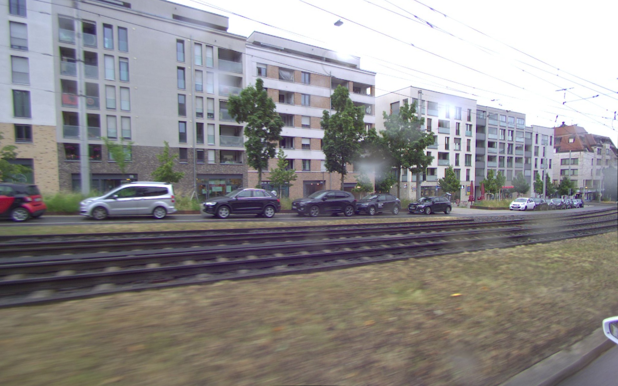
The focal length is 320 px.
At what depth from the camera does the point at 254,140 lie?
65.7 feet

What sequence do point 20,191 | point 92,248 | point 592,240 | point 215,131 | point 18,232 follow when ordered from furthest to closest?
point 215,131
point 20,191
point 592,240
point 18,232
point 92,248

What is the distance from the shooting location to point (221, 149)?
132 feet

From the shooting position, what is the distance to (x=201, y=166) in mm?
36861

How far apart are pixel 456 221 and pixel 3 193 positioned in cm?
2060

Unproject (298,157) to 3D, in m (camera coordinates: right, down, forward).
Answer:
(-1.81, -5.05, 43.49)

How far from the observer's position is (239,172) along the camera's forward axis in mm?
39380

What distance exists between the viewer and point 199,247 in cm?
735

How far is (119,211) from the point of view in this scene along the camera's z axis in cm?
1493

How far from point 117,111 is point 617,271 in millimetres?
37898

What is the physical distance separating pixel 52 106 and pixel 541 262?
125 ft

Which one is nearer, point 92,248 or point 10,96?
point 92,248

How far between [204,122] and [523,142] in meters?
76.9

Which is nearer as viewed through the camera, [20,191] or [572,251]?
[572,251]

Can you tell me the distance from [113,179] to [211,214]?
21.9 metres

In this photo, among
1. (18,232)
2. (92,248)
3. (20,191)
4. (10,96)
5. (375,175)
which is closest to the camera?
(92,248)

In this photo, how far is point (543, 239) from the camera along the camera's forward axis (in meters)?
9.37

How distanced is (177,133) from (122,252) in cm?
3163

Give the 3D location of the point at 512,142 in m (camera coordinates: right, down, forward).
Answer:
(46.32, -11.74, 72.90)

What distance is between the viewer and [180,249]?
7027 mm

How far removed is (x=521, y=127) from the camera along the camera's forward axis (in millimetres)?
74593

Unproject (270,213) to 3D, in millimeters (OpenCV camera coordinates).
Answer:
(-2360, 1027, 18243)

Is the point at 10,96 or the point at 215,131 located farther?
the point at 215,131
